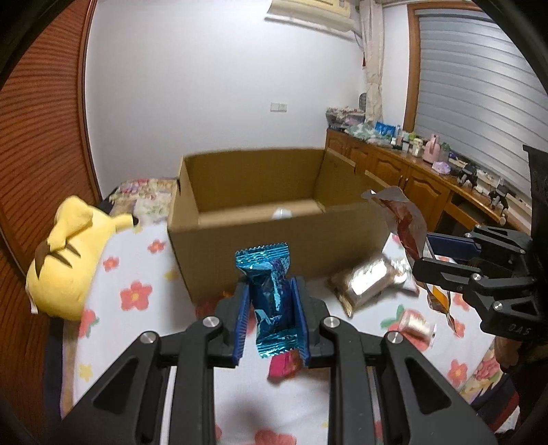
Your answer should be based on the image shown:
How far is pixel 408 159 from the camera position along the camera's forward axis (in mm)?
1270

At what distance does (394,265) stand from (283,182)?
27.5cm

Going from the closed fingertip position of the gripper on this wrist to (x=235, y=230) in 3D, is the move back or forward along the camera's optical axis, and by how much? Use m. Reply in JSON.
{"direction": "forward", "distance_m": 0.061}

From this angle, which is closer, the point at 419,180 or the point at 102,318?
the point at 102,318

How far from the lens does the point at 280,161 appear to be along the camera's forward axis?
413mm

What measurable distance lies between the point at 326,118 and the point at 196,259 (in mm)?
2306

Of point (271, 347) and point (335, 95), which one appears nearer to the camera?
point (271, 347)

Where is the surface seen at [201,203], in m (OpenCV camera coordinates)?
(-0.141, -0.047, 0.404)

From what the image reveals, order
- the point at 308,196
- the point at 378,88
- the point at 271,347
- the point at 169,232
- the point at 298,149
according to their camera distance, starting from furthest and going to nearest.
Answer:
the point at 378,88, the point at 308,196, the point at 298,149, the point at 169,232, the point at 271,347

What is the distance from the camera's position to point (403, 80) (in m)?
1.322

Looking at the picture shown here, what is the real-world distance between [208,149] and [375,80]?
5.921 feet

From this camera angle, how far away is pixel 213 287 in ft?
0.763

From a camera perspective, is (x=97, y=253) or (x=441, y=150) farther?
(x=441, y=150)

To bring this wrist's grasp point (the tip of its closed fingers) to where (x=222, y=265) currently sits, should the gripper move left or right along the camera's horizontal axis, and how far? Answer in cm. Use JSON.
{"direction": "left", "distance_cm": 5.2}

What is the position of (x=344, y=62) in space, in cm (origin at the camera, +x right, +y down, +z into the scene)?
(79.4, -180.3, 168.2)

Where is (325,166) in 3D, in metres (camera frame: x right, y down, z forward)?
(0.114, -0.129, 0.432)

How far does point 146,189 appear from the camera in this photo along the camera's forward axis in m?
1.052

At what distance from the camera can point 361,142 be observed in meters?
1.641

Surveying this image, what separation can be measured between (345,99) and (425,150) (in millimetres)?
1155

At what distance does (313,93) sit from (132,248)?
2.188 meters

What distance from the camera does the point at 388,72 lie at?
1436 millimetres

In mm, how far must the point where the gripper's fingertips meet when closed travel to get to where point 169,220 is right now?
119

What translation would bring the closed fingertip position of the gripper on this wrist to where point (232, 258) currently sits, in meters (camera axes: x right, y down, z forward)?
(-0.041, -0.002, 0.082)

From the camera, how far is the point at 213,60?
138.7 centimetres

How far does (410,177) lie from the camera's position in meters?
1.224

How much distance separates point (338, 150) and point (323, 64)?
97.7cm

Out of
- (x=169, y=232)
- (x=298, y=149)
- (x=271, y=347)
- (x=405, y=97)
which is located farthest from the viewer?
(x=405, y=97)
